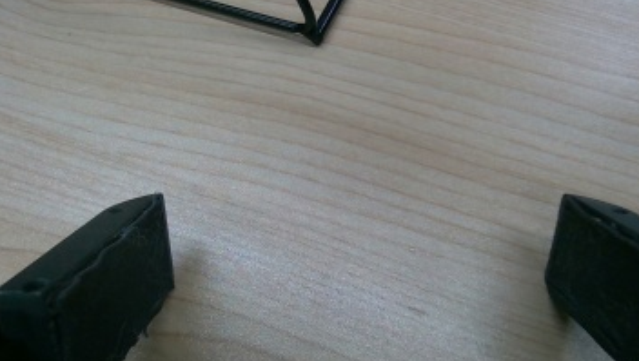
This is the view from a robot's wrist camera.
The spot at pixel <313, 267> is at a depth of 0.097 meters.
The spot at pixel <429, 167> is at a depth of 0.109 meters.
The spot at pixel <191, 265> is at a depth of 0.098 meters.
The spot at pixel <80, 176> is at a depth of 0.110 meters.
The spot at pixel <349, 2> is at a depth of 0.141 meters.
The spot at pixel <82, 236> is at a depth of 0.066 meters.
